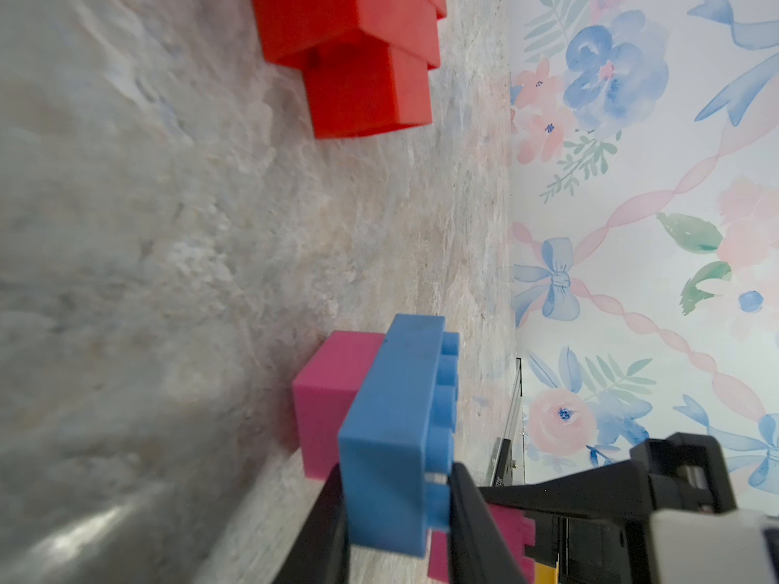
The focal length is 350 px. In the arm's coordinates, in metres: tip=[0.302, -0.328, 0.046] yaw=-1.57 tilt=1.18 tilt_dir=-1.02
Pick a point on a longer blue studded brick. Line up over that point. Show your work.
Longer blue studded brick: pixel (395, 425)
Spot straight below the gripper: (317, 455)
Gap right in the picture ≈ -0.020 m (measured parallel to the ground, though from here the point appears right of the landing spot)
Gap up in the picture ≈ 0.020 m
Picture right, in the arm's axes = (cos(yaw), sin(yaw)) = (cos(-1.57), sin(-1.57)) = (0.001, -1.000)
Picture up, in the arm's axes = (-sin(yaw), cos(yaw)) = (1.000, 0.001)
Move = gap right * picture right + gap up * picture up = -0.020 * (0.001, -1.000) + 0.020 * (1.000, 0.001) = (0.020, 0.020) m
Target = tip + move = (0.302, -0.328) + (0.020, 0.020) = (0.322, -0.308) m
Length of the move = sqrt(0.020^2 + 0.020^2) = 0.028 m
Lined up before moving (within 0.02 m)? 0.028 >= 0.02, so no
